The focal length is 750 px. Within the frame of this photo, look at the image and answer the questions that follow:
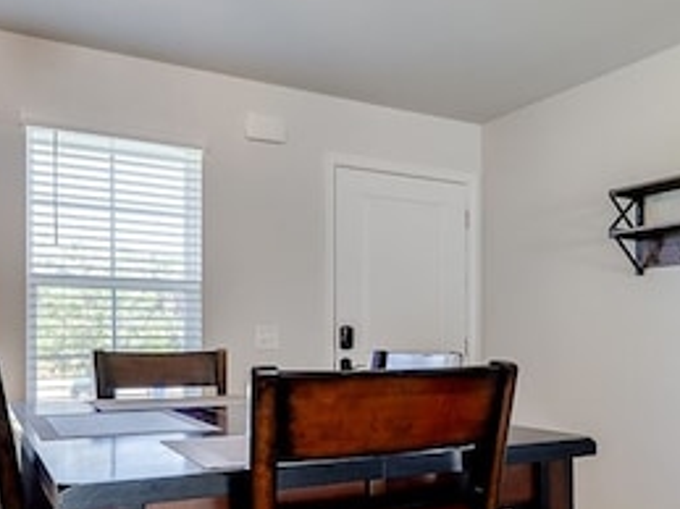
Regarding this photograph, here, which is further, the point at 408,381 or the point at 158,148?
the point at 158,148

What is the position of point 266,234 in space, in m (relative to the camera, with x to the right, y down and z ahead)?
(-0.37, -0.08, 3.91)

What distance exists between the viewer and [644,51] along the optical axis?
137 inches

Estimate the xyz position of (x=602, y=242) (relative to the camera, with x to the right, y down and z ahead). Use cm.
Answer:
(132, -5, 369)

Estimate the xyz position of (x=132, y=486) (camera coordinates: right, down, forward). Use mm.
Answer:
(-282, 322, 1013)

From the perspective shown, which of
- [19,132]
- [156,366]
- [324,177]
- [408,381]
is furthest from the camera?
[324,177]

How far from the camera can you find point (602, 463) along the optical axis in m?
3.54

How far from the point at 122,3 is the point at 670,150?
2419 mm

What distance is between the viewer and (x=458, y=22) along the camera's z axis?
3.24 meters

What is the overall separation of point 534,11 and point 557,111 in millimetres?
1040

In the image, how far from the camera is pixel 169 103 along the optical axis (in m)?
3.74

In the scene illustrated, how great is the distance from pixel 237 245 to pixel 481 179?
5.34ft

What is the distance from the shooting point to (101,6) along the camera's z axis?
3.16 meters

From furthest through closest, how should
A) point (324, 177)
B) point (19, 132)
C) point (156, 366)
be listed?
point (324, 177) > point (19, 132) > point (156, 366)

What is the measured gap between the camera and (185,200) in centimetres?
374

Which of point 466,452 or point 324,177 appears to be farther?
point 324,177

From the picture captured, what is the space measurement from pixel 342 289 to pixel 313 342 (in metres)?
0.34

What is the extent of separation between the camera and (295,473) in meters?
1.11

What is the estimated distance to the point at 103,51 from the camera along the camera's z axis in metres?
3.61

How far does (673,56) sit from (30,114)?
286cm

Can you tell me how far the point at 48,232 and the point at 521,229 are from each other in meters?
2.45

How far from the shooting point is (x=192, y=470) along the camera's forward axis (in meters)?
1.08
